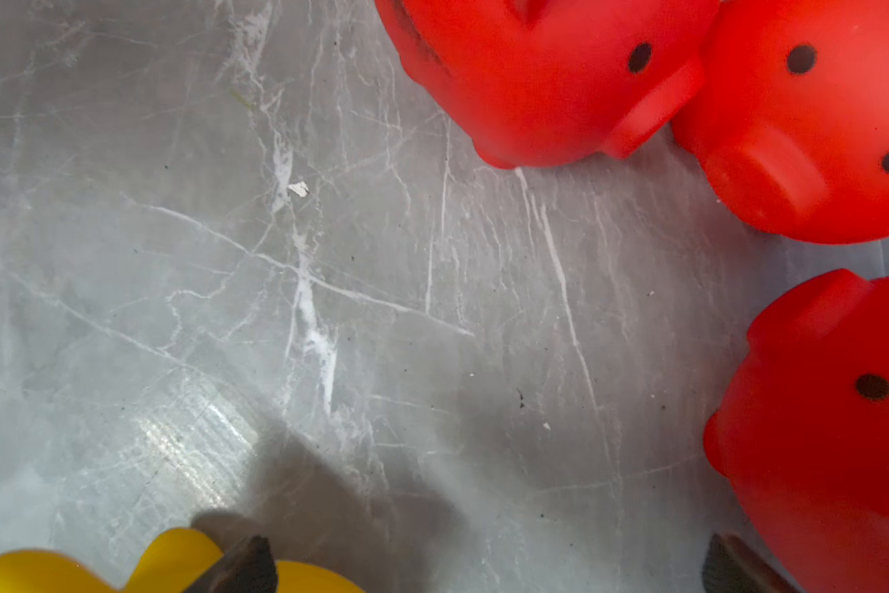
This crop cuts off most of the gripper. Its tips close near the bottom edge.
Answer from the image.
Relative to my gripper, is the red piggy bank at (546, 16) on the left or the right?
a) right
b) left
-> a) right
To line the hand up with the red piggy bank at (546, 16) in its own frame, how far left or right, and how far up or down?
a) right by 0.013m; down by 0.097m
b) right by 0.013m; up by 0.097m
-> b) right by 0.013m; up by 0.097m
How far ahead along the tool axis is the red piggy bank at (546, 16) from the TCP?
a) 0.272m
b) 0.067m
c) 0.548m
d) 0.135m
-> b) 0.067m
